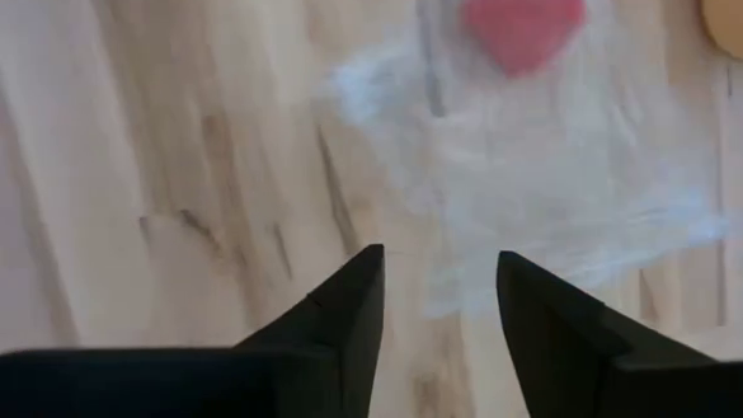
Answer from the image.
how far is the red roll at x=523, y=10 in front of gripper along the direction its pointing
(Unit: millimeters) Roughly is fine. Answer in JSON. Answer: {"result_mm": 190}
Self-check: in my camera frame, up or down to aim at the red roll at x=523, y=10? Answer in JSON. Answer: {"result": "up"}
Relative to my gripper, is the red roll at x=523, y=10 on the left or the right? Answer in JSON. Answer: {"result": "right"}
